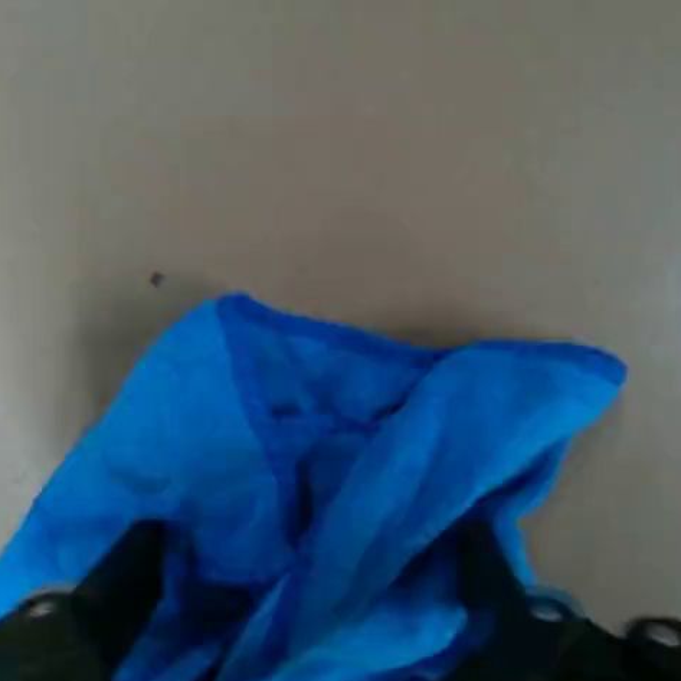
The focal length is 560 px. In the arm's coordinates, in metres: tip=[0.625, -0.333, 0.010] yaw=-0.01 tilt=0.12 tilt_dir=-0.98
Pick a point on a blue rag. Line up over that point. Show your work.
Blue rag: at (307, 452)
Going straight down, the gripper lands at: (314, 534)
Offset right in the picture ≈ 0.000 m
Offset up in the picture ≈ 0.031 m
Picture right, in the arm's axes = (cos(yaw), sin(yaw)) = (cos(-0.01), sin(-0.01)) = (1.000, -0.010)
Picture up, in the arm's axes = (-sin(yaw), cos(yaw)) = (0.010, 1.000)
Move = offset right · picture right + offset up · picture up = 0.000 · (1.000, -0.010) + 0.031 · (0.010, 1.000) = (0.000, 0.031) m
Goal = tip + move = (0.625, -0.333) + (0.000, 0.031) = (0.625, -0.302) m
Length of the move = √(0.000² + 0.031²) = 0.031 m
Lined up before moving (within 0.02 m)? 0.031 ≥ 0.02, so no
